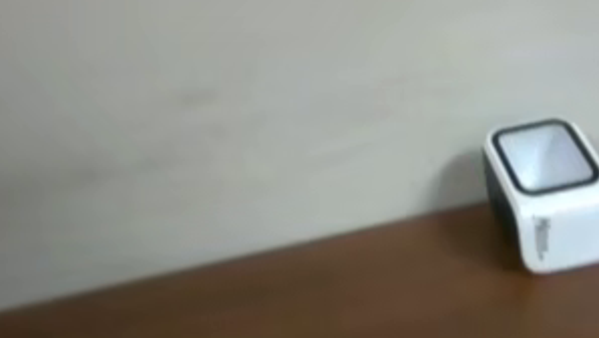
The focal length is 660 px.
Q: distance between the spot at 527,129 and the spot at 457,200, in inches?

Around 4.4 inches.

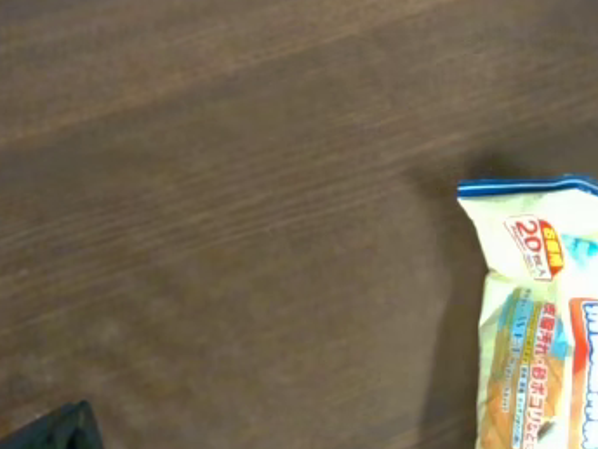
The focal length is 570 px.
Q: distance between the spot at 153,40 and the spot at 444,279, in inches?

Around 9.3 inches.

